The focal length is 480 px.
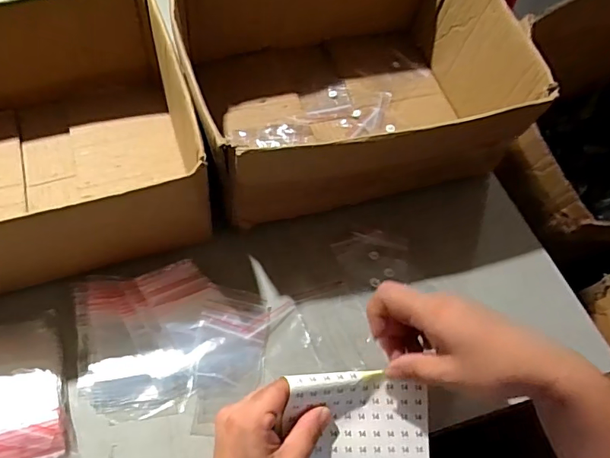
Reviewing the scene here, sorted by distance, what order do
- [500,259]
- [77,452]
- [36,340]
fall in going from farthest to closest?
[500,259], [36,340], [77,452]

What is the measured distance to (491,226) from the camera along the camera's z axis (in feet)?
1.769

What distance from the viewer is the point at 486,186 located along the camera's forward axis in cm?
56.2

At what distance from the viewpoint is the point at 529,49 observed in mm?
502

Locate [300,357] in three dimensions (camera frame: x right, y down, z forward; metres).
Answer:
(-0.005, 0.119, 0.431)

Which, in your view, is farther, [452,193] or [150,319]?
[452,193]

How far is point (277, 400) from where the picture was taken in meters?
0.339

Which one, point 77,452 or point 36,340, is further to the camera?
point 36,340

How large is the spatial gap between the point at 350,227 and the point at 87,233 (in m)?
0.259

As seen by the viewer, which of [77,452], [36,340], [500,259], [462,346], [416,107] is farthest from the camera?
[416,107]

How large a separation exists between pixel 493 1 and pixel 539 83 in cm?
12.1

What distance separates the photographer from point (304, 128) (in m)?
0.571

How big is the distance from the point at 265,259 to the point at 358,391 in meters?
0.167

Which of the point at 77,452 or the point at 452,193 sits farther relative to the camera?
the point at 452,193

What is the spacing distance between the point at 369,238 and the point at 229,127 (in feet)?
0.684

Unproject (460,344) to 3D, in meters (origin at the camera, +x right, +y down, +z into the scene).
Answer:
(0.104, 0.079, 0.327)

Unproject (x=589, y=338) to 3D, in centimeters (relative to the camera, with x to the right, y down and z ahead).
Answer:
(26.8, 10.6, 47.1)

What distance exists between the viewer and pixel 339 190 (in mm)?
472

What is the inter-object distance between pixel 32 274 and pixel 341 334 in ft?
0.935

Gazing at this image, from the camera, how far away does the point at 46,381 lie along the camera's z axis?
1.247 feet

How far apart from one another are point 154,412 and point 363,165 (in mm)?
287

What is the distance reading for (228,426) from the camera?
325mm

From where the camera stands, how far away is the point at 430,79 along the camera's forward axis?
643mm
